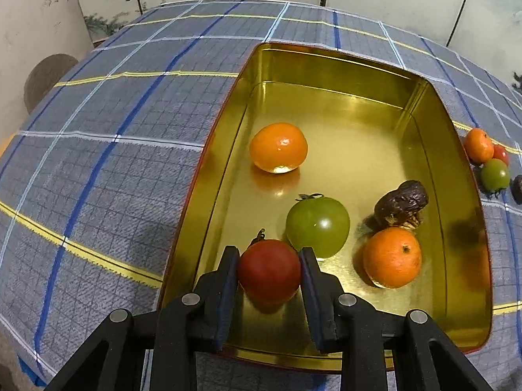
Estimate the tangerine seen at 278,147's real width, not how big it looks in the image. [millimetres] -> About 40 millimetres.
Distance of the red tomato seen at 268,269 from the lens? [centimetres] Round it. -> About 10 centimetres.
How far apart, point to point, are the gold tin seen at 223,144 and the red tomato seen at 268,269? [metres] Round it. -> About 0.09 metres.
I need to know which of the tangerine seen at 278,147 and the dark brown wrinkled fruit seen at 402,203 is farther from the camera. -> The tangerine.
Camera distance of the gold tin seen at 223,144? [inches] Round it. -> About 6 inches.
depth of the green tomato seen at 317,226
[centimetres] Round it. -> About 12 centimetres.
